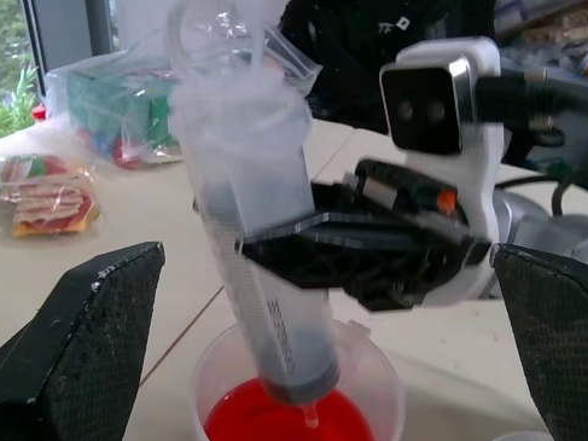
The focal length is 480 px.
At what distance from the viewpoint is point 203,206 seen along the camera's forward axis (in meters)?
0.158

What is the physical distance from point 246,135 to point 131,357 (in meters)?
0.082

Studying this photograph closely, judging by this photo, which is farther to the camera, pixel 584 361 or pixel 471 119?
pixel 471 119

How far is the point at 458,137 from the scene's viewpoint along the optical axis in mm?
194

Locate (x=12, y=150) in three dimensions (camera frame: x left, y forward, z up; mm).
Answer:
(334, 556, 83)

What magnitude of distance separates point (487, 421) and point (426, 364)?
5.5 centimetres

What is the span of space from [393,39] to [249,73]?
1.078 metres

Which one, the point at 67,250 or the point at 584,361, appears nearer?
the point at 584,361

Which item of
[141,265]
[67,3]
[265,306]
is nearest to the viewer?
[141,265]

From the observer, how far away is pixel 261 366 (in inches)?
8.02

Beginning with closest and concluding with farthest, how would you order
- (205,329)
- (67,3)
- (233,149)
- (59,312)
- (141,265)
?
(59,312) < (141,265) < (233,149) < (205,329) < (67,3)

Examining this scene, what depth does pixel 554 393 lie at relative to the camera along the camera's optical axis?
0.261ft

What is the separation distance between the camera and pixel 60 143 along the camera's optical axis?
583 millimetres

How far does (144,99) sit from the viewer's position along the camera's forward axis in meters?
0.529

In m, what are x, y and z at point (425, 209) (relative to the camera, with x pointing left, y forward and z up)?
(-0.051, 0.186, 0.004)

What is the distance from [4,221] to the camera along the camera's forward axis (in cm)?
42.3

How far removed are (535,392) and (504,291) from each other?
21 millimetres

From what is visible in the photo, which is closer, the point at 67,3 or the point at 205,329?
the point at 205,329

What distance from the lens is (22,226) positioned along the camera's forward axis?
0.427 meters

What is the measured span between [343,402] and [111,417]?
19.3cm

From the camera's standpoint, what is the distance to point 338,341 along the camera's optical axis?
0.801ft

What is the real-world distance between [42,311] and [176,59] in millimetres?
102

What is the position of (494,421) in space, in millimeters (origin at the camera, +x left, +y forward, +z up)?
(-135, 320, -135)
